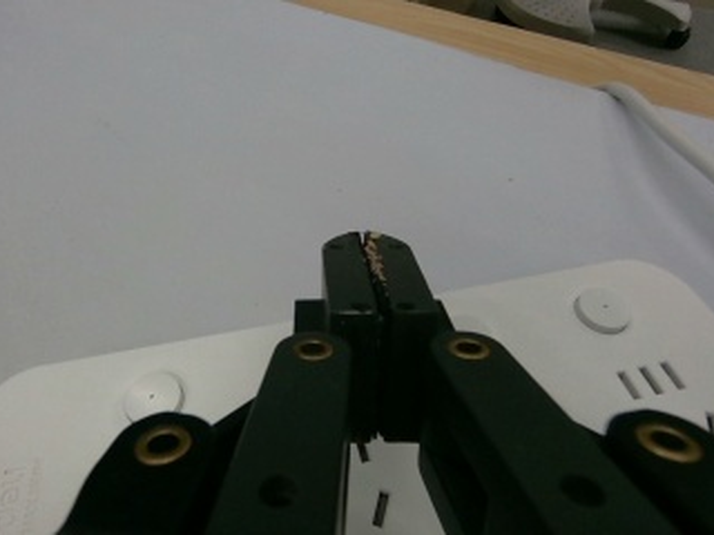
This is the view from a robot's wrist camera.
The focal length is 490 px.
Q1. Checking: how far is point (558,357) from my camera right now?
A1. 13.5 cm.

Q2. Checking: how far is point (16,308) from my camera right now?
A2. 17.4 cm.

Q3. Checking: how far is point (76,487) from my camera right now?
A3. 10.5 cm.

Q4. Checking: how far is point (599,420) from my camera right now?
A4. 12.4 cm.

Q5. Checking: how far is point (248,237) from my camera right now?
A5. 20.5 cm.

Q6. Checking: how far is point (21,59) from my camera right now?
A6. 31.3 cm.

